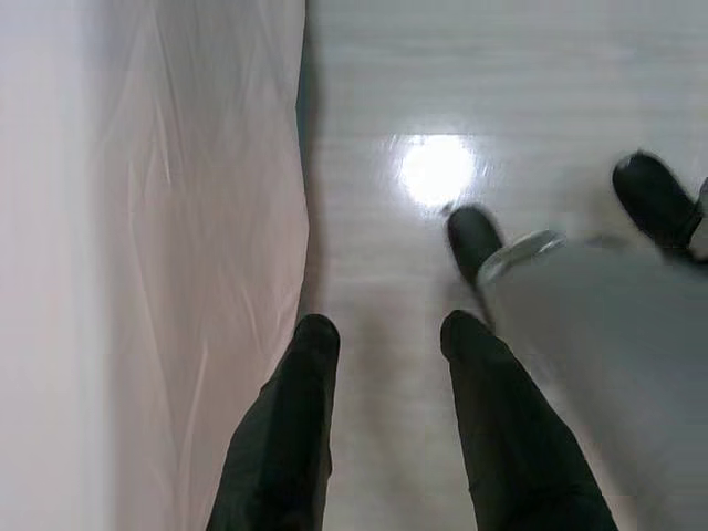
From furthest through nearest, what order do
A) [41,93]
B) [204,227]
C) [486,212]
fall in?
1. [486,212]
2. [204,227]
3. [41,93]

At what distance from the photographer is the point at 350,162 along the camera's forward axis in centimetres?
63.6

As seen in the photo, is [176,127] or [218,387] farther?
[218,387]

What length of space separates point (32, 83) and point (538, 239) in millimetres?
288

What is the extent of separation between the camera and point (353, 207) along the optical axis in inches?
25.16

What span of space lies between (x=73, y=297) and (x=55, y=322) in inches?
0.60

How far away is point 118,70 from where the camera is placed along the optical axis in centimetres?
21.9

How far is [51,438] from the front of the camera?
220 millimetres

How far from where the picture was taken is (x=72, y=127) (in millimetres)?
217

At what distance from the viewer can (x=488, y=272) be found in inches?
11.99

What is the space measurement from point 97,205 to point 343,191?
0.439 meters

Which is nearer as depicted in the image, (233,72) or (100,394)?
(100,394)

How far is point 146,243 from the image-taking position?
236mm

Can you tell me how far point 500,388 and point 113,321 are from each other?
209 millimetres

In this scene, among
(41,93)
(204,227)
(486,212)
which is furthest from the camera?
(486,212)

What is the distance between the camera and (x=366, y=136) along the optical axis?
24.87 inches

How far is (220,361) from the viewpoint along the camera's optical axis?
314mm

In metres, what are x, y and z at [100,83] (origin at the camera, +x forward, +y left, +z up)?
(0.217, 0.125, 0.089)

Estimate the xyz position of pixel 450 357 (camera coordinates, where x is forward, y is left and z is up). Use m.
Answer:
(0.090, -0.019, -0.018)

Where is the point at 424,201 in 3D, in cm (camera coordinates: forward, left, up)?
(62.8, -9.2, 9.1)

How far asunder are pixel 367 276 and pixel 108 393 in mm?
441
